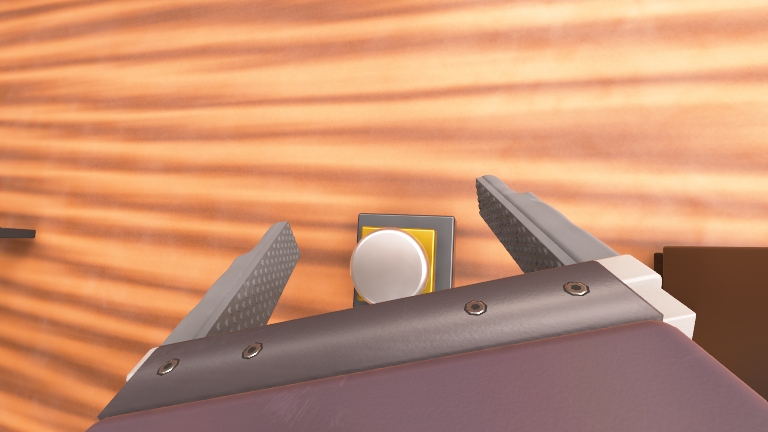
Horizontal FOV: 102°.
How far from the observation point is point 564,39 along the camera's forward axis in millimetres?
275

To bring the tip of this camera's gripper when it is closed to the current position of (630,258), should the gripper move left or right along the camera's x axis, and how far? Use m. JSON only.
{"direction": "right", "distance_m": 0.065}

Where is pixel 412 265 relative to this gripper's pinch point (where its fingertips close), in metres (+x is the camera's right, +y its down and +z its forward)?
(0.018, 0.030, 0.014)

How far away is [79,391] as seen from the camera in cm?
38.8

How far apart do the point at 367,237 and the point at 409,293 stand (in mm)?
46

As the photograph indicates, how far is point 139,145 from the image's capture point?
1.300 feet

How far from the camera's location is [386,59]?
31.8 centimetres

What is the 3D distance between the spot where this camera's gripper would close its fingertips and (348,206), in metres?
0.14

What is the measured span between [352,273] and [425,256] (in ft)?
0.17

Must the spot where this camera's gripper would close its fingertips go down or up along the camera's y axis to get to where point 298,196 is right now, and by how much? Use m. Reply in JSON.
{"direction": "up", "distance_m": 0.022}

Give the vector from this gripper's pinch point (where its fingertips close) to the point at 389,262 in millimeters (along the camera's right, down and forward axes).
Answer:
(4, 29, 18)

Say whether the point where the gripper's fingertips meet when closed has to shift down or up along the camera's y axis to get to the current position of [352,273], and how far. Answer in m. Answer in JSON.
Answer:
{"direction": "down", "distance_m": 0.037}

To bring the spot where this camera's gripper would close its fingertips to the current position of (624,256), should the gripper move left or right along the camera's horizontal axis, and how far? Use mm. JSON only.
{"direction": "right", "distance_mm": 64}

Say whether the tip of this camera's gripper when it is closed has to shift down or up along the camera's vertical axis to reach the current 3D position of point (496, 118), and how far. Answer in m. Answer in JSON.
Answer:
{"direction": "up", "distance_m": 0.090}

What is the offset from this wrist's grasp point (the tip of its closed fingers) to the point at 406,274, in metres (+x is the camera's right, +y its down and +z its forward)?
(0.014, 0.036, 0.015)

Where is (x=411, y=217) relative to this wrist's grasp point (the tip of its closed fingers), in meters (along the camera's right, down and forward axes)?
(0.022, 0.000, 0.066)

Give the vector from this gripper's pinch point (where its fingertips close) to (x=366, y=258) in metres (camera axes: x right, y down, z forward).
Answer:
(-0.012, 0.027, 0.023)

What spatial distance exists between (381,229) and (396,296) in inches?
1.75

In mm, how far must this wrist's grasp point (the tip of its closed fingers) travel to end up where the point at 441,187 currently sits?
123

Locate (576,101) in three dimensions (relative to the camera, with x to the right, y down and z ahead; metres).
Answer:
(0.165, -0.098, 0.269)
